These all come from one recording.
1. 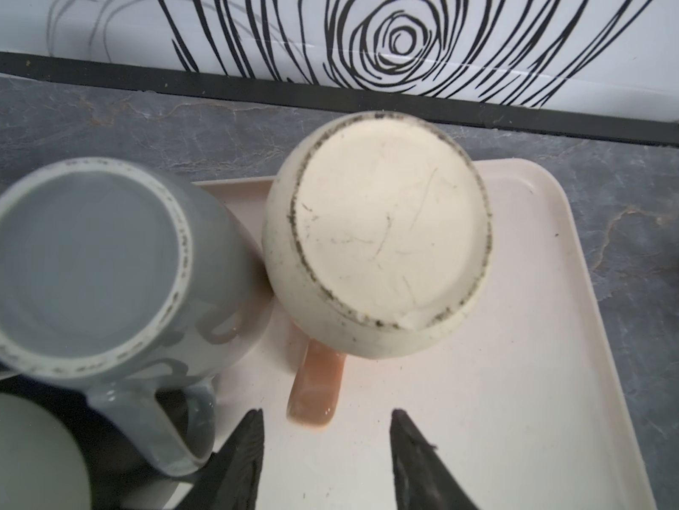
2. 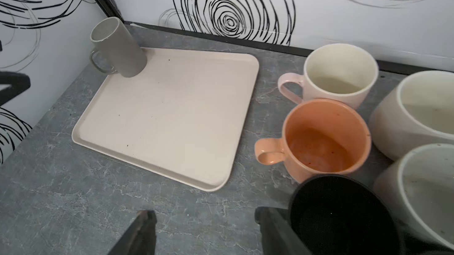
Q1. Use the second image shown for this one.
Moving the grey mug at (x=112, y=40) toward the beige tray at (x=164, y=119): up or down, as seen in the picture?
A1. Down

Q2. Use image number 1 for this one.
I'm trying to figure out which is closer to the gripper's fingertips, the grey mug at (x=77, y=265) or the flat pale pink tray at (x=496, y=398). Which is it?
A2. The grey mug

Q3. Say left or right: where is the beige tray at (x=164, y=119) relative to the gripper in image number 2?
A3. Left

